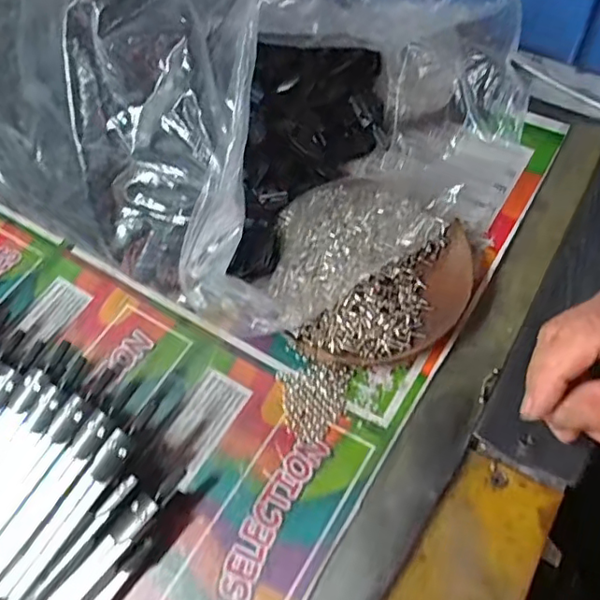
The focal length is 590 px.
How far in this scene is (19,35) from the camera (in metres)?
0.30

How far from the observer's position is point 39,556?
255 millimetres

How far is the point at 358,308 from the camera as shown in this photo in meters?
0.29

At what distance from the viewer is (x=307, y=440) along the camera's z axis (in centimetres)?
28.8

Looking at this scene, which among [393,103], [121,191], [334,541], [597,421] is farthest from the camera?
[393,103]

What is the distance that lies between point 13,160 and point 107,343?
10.7cm

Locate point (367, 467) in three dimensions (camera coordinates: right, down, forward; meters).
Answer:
(0.032, 0.079, 0.277)

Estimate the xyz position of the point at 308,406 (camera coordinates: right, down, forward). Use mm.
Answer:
(5, 54, 297)

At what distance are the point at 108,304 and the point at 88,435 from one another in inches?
3.62

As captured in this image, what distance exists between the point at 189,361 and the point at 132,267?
0.06m

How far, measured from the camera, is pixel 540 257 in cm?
32.9

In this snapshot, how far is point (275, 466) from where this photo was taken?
283mm

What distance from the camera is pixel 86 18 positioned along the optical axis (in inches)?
10.23

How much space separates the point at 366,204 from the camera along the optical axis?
326 mm

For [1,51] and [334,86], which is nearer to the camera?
[1,51]

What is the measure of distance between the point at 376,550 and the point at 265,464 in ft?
0.21

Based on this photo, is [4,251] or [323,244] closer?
[323,244]

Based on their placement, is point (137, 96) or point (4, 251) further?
point (4, 251)

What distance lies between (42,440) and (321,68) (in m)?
0.26

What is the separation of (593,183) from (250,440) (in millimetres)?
247

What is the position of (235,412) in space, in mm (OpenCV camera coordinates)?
(-33, 58, 299)

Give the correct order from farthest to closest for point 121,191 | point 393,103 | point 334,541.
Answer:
1. point 393,103
2. point 121,191
3. point 334,541

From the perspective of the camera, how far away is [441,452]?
0.28 m
